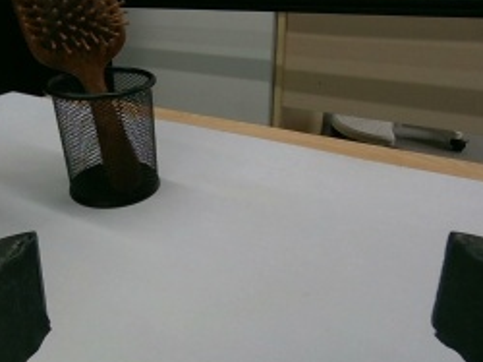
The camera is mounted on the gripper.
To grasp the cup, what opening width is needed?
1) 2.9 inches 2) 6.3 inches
1

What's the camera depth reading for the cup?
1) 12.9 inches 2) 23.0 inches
1

